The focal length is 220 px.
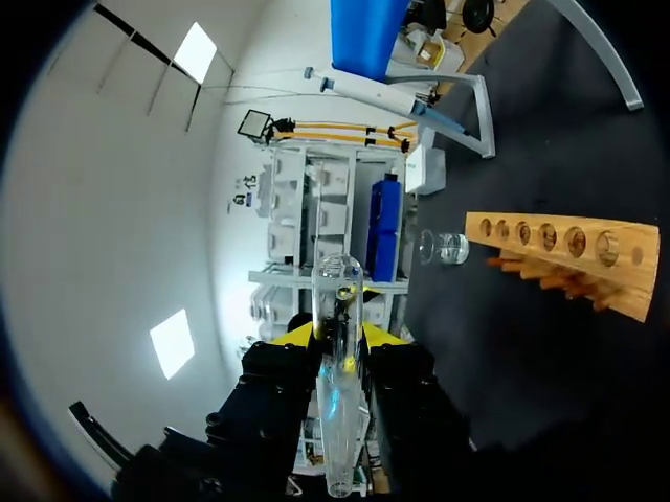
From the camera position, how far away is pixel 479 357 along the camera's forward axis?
27.6 centimetres

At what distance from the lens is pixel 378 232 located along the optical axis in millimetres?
1776

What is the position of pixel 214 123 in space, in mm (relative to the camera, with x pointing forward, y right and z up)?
(2105, -1547, 1483)

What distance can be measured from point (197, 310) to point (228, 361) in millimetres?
1052

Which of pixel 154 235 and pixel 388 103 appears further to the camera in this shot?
pixel 154 235

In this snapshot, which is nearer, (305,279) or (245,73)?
(305,279)

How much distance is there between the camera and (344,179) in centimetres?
173.0

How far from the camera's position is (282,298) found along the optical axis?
6.595ft

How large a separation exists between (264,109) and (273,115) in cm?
17.1

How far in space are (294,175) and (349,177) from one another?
0.464 meters

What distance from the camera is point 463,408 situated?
272 millimetres

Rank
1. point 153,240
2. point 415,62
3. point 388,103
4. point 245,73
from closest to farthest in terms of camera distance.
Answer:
1. point 388,103
2. point 153,240
3. point 415,62
4. point 245,73

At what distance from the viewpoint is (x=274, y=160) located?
68.42 inches

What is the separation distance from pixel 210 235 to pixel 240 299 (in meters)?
0.871

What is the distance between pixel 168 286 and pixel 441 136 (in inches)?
94.41

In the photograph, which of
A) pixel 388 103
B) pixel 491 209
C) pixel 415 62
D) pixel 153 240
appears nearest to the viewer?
pixel 388 103

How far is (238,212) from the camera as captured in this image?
2.348 m

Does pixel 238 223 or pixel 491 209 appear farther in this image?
pixel 238 223

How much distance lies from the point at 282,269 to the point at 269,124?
135.6 cm

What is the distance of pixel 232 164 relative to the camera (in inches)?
89.59

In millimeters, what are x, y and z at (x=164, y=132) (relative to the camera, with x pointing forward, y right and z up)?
(1337, -1590, 1019)

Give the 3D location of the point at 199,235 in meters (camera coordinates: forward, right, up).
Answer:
(2.218, -1.642, 0.098)

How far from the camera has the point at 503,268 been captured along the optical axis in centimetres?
18.1
